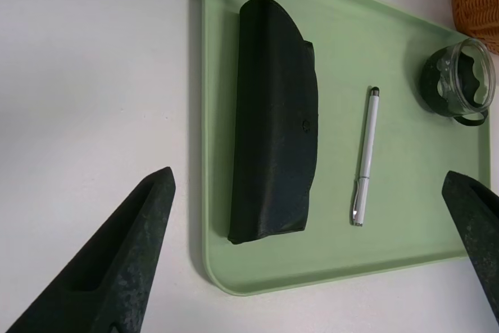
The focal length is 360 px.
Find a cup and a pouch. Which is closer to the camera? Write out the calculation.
Cup: pixel (459, 79), depth ≈ 39.1 cm
Pouch: pixel (275, 126), depth ≈ 25.5 cm
Depths: 25.5 < 39.1
Closer: pouch
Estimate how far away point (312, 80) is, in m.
0.29
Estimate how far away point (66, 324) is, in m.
0.06
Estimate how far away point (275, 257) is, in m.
0.30
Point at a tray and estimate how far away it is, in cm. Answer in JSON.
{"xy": [341, 257], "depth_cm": 33.8}
